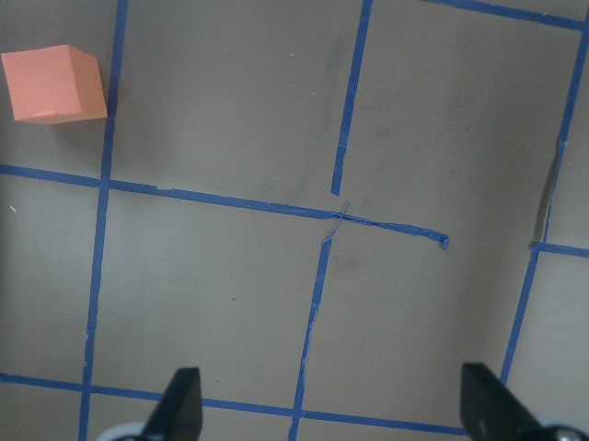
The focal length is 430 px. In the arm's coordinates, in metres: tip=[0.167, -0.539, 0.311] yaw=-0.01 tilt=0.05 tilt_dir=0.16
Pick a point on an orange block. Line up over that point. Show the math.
Orange block: pixel (53, 82)
Spot straight below the gripper: (294, 247)
Offset right in the image ~ -0.214 m
Offset up in the image ~ 0.167 m
Image right, in the arm's axes = (cos(yaw), sin(yaw)) = (cos(-0.01), sin(-0.01)) = (1.000, -0.010)
Image up, in the arm's axes = (-sin(yaw), cos(yaw)) = (0.010, 1.000)
Move = offset right * image right + offset up * image up = -0.214 * (1.000, -0.010) + 0.167 * (0.010, 1.000) = (-0.212, 0.169) m
Goal = tip + move = (0.167, -0.539) + (-0.212, 0.169) = (-0.045, -0.370) m
Distance to move = sqrt((-0.212)**2 + 0.169**2) = 0.271 m
Lined up before the move (within 0.02 m)? 0.271 >= 0.02, so no
